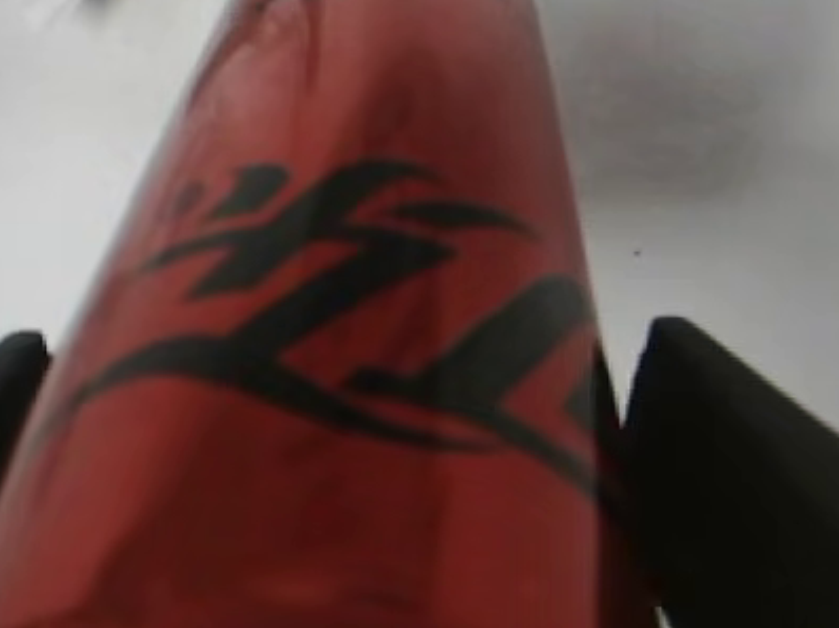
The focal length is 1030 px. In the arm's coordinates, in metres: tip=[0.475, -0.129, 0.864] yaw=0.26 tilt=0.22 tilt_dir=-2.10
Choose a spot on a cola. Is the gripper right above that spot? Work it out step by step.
Cola: at (358, 259)
Going straight down, the gripper lands at: (409, 107)
Gap right in the picture ≈ 0.003 m
Gap up in the picture ≈ 0.035 m, ignoring height (the point only appears below the landing spot because of the viewpoint)
Picture right, in the arm's axes = (cos(yaw), sin(yaw)) = (cos(0.26), sin(0.26)) = (0.966, 0.257)
Picture up, in the arm's axes = (-sin(yaw), cos(yaw)) = (-0.257, 0.966)
Move = gap right × picture right + gap up × picture up = 0.003 × (0.966, 0.257) + 0.035 × (-0.257, 0.966) = (-0.006, 0.035) m
Target = tip + move = (0.475, -0.129) + (-0.006, 0.035) = (0.469, -0.094) m
Length of the move = √((-0.006)² + 0.035²) = 0.036 m
Lined up (within 0.02 m)? 0.036 ≥ 0.02, so no
